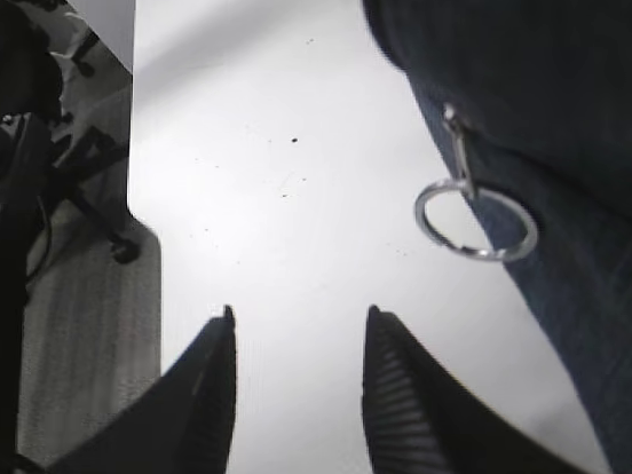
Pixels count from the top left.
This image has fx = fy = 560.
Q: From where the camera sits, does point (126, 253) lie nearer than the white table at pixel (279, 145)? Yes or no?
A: No.
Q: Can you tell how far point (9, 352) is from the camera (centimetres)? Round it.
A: Around 38 centimetres.
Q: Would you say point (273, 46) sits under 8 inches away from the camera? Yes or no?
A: No.
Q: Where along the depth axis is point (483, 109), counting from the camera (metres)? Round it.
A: Around 0.09 metres.
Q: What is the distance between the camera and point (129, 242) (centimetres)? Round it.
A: Around 183 centimetres.
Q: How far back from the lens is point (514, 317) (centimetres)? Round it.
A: Around 20 centimetres.
